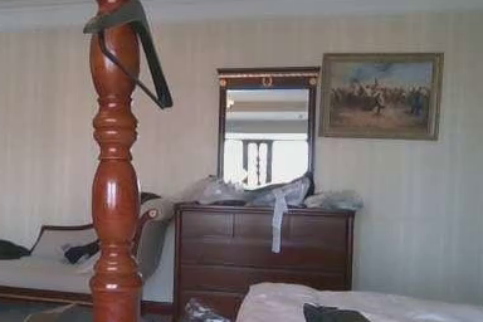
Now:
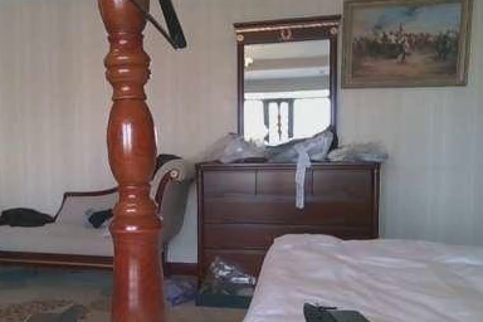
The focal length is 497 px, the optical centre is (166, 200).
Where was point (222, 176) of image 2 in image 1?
[200, 217]
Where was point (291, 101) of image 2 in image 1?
[270, 142]
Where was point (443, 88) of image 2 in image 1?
[415, 141]
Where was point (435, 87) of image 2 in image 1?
[408, 140]
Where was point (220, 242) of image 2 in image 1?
[196, 282]
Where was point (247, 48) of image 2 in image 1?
[229, 92]
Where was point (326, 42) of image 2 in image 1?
[305, 91]
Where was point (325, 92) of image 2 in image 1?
[303, 136]
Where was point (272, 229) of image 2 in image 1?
[248, 272]
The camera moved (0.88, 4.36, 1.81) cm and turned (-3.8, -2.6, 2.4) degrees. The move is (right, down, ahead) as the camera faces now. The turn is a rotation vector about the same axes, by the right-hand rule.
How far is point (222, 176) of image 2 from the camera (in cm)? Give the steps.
In image 1: (200, 217)
Lens distortion: small
Without the rotation = (200, 217) rotated by (3.8, 2.6, -2.4) degrees = (223, 182)
Disparity in y = 182 - 176 = 6 px, too small to triangulate
Depth ~ 333.5 cm
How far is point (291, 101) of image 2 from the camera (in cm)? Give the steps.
In image 1: (270, 142)
Lens distortion: small
Without the rotation = (270, 142) rotated by (3.8, 2.6, -2.4) degrees = (292, 103)
Disparity in y = 103 - 101 = 2 px, too small to triangulate
Depth ~ 360.9 cm
